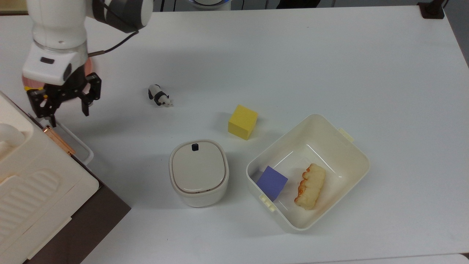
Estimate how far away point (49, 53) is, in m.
0.555
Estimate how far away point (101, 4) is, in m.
0.568
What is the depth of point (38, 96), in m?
0.635
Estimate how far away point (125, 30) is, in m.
0.617
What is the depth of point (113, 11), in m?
0.571
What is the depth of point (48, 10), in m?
0.499
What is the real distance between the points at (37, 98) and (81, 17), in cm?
19.9
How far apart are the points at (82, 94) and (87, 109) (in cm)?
5.9
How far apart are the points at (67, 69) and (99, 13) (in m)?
0.115
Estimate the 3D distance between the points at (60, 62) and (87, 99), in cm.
17.1
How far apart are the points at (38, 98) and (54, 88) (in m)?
0.039
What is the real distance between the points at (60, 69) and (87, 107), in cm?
19.6
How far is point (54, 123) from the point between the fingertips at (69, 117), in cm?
4.0
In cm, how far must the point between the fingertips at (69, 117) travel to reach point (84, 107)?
4.0
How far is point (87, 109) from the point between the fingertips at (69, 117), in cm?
4.3
